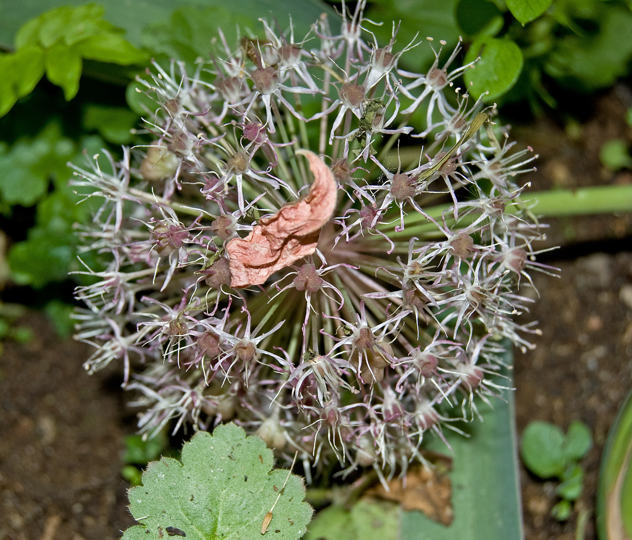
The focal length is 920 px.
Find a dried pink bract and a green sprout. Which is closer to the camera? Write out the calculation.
Dried pink bract: pixel (284, 231), depth ≈ 18.8 cm
Green sprout: pixel (558, 459), depth ≈ 26.4 cm
Compare the depths: 18.8 < 26.4
Closer: dried pink bract
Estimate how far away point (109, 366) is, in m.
0.273
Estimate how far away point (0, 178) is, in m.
0.255
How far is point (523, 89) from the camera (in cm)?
26.3
